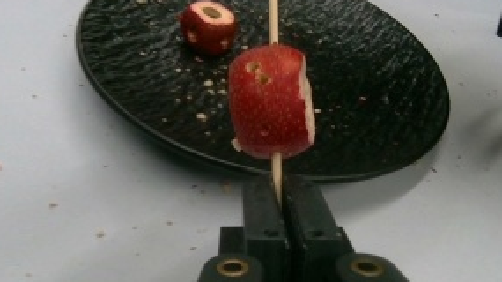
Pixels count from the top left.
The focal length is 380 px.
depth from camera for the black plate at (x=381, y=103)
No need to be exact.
~22 centimeters
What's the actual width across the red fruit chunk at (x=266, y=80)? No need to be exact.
~2 centimeters
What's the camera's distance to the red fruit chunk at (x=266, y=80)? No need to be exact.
~8 centimeters
